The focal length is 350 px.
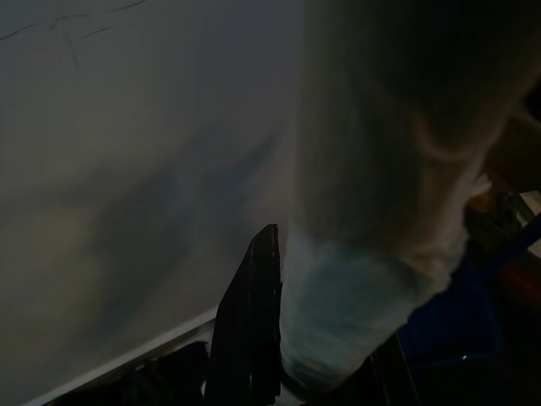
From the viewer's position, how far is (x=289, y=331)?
0.064 m

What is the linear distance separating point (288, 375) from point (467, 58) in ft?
0.200

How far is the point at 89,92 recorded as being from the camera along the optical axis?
204 millimetres

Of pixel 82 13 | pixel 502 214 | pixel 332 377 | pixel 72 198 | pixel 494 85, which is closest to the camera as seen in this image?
pixel 494 85

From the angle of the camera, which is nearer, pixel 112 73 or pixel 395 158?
pixel 395 158

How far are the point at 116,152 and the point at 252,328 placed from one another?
21.8 centimetres

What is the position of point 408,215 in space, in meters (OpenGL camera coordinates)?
(0.020, -0.002, -0.052)

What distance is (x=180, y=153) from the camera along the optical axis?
27.8cm

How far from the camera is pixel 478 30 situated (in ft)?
0.133

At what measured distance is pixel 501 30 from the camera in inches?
1.58

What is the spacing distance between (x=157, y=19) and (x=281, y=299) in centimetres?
18.9

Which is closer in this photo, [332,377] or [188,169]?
[332,377]

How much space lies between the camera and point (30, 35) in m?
0.169

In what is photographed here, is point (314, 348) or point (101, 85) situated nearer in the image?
point (314, 348)

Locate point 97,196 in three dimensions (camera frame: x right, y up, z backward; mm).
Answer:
(-137, 4, -269)

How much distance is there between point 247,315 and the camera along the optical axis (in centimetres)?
7.0

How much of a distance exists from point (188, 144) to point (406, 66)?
0.247 metres

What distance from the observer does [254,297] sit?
74 mm

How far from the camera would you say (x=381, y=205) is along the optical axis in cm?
5.2

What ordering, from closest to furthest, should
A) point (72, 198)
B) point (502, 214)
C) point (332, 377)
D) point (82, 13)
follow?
point (332, 377) < point (82, 13) < point (72, 198) < point (502, 214)

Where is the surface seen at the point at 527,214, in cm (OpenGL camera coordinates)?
(62.0, -3.0, -84.1)

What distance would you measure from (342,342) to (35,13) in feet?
0.655
